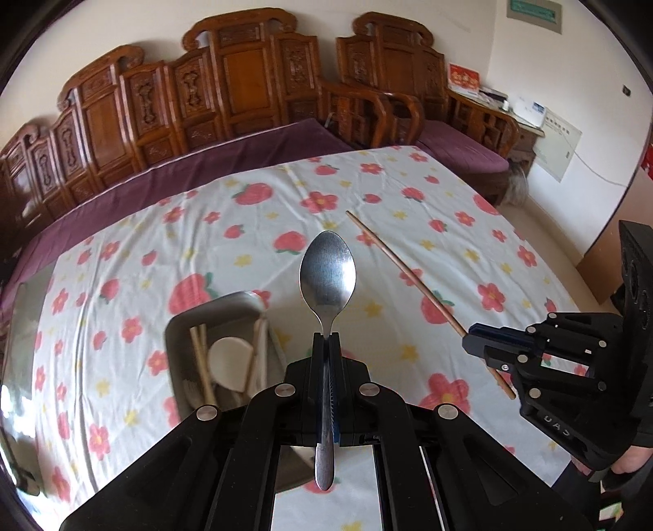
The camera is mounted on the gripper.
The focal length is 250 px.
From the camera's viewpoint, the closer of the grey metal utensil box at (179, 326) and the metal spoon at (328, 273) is the metal spoon.
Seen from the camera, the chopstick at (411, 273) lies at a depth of 0.343 m.
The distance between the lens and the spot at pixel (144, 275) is 0.347 m.
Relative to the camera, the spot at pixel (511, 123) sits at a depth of 0.789 m.
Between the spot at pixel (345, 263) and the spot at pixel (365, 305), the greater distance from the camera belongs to the spot at pixel (365, 305).
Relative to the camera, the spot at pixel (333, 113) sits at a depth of 0.911 m.
